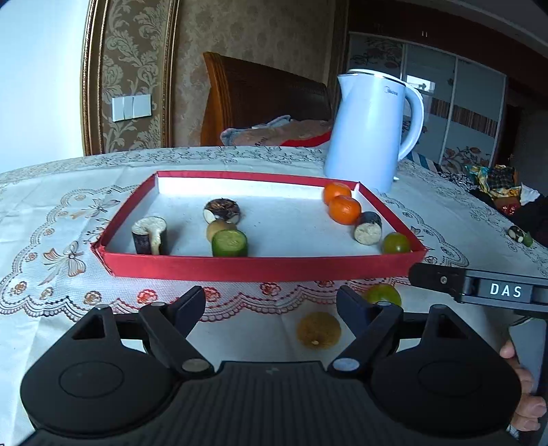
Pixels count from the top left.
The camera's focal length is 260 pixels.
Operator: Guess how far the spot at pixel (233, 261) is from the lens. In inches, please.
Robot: 7.8 inches.
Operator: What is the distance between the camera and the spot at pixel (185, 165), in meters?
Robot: 0.480 meters.
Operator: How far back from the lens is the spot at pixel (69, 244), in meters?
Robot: 0.226 meters.
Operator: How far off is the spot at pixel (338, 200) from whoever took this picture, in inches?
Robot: 12.8 inches.
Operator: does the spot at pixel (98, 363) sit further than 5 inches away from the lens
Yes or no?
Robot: No.
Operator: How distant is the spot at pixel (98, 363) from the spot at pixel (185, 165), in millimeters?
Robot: 475 millimeters.
